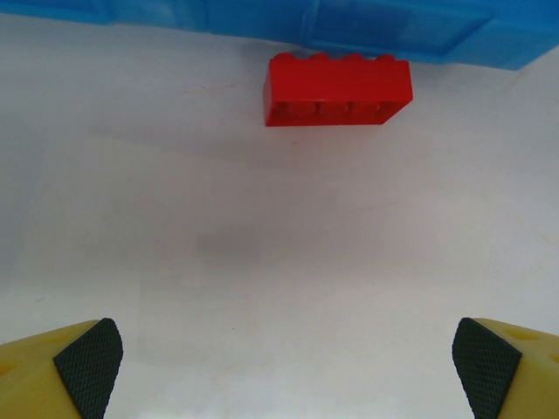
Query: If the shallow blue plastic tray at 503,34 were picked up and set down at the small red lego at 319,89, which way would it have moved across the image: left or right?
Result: left
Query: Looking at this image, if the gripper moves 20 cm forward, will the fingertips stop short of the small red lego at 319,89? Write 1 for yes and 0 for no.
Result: 0
